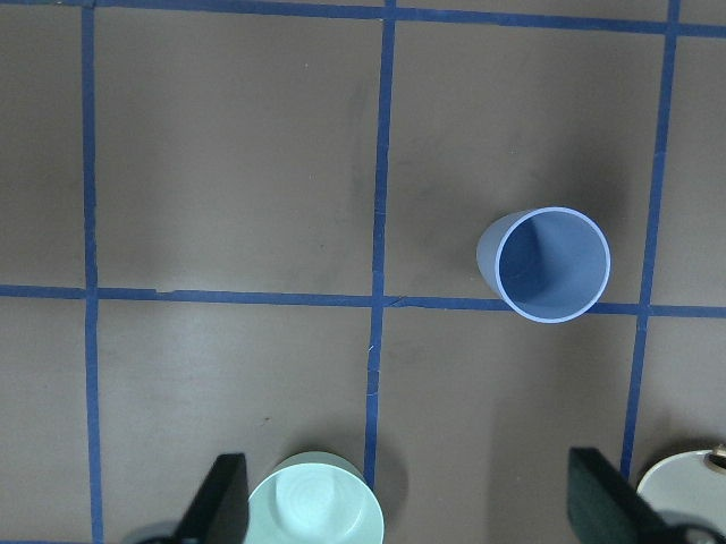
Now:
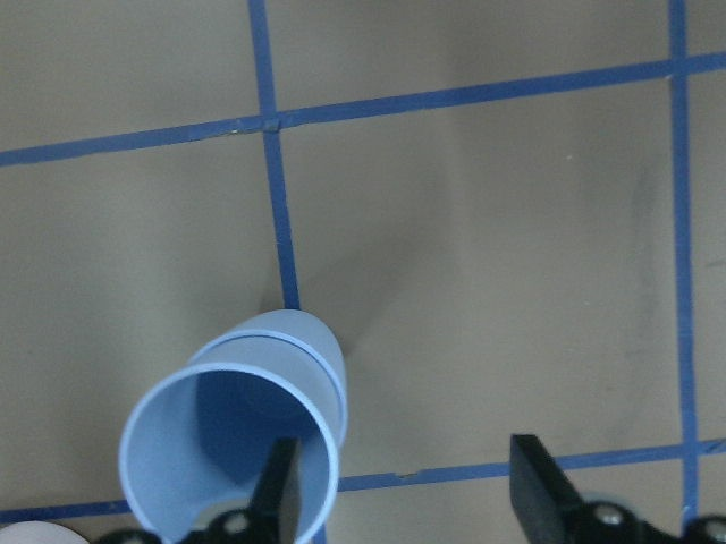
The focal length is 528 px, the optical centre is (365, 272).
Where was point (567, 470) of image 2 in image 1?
[287, 305]
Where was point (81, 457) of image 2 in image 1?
out of view
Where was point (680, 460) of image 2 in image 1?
[370, 308]
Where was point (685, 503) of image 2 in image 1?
[372, 342]
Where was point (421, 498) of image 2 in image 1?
[173, 312]
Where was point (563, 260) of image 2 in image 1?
[296, 142]
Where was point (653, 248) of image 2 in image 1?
[362, 144]
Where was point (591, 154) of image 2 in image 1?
[323, 66]
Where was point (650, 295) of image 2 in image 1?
[357, 178]
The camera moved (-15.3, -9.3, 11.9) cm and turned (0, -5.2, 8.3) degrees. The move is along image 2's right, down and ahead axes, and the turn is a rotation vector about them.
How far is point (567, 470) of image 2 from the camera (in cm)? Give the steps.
Same point in image 1: (287, 305)
Lens distortion: small
Without the rotation = (287, 305) rotated by (0, 5.2, -8.3) degrees = (341, 312)
Disparity in x = 341 - 567 = -226 px
Pixels from centre = 341 - 365 = -24 px
Depth = (focal length * move right - pixels from centre * move ahead) / disparity = (528 * (-15.3) - (-24) * 11.9) / (-226) = (-8078.4 - (-285.6)) / (-226) = -7792.8 / (-226) = 34.5 cm
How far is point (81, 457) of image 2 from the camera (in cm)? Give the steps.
Same point in image 1: out of view, so can't triangulate
Depth: about 35.0 cm
